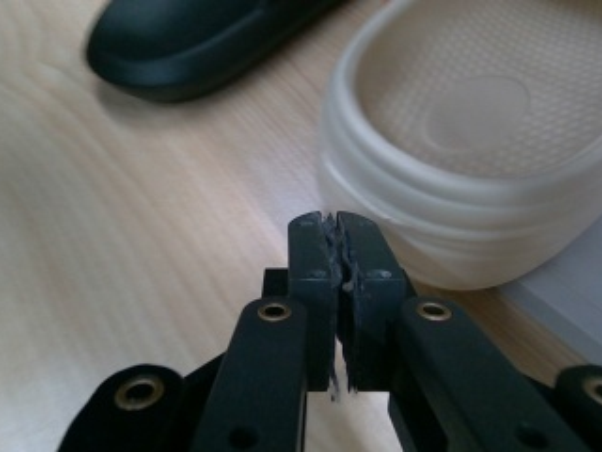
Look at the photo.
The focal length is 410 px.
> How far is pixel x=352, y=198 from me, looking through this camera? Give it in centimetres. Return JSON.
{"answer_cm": 9.3}
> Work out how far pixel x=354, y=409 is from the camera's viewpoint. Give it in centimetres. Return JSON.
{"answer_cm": 12.8}
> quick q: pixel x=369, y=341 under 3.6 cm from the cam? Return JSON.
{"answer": false}
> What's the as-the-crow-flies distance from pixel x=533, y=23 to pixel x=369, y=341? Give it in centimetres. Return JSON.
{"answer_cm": 13.0}
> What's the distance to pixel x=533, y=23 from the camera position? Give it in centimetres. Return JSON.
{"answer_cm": 14.0}
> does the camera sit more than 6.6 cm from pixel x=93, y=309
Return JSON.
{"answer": true}
